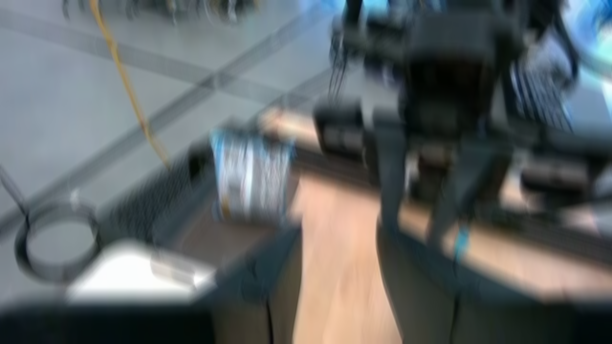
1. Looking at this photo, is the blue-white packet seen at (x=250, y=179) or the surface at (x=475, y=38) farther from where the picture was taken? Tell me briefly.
The blue-white packet seen at (x=250, y=179) is farther.
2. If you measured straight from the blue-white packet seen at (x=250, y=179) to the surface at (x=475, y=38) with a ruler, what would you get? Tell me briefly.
Close to 34.4 centimeters.
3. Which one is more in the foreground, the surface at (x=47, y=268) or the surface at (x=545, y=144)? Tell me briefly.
I'd say the surface at (x=545, y=144).
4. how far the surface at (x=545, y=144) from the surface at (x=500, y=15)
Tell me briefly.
Roughly 7.6 centimeters in a straight line.
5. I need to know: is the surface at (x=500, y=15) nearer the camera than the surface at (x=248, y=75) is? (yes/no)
Yes
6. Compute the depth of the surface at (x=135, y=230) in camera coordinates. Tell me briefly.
That's 78.0 centimeters.
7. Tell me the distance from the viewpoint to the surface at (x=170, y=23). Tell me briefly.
Somewhere near 354.1 centimeters.
